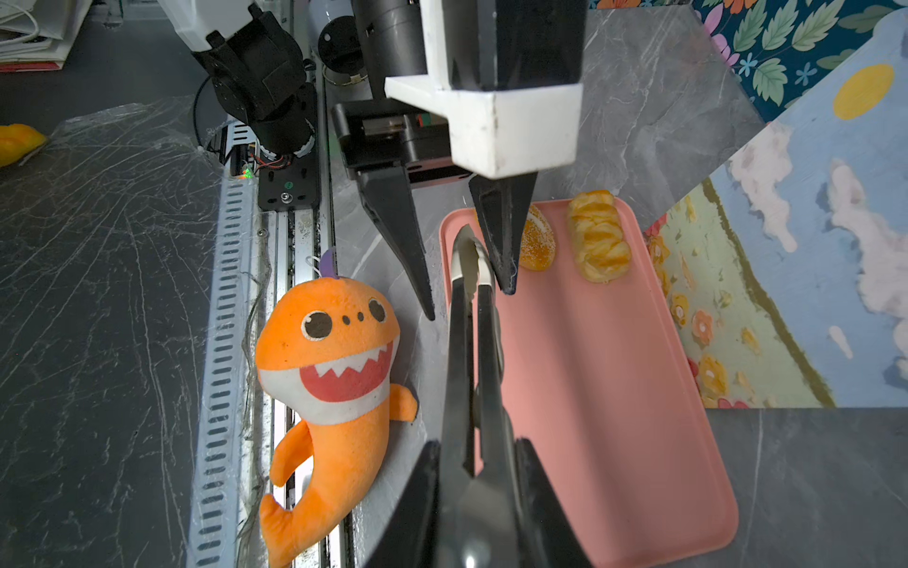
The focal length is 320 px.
**Question:** Suppose the image were accidentally flipped left-to-right. On which side of centre would the tray seen at (603, 403) then be, left or right?
[1] right
[2] left
**Answer:** 2

**Question:** To centre the tray seen at (603, 403) by extending the frame, which side should I extend, left or right?
[1] left
[2] right
**Answer:** 2

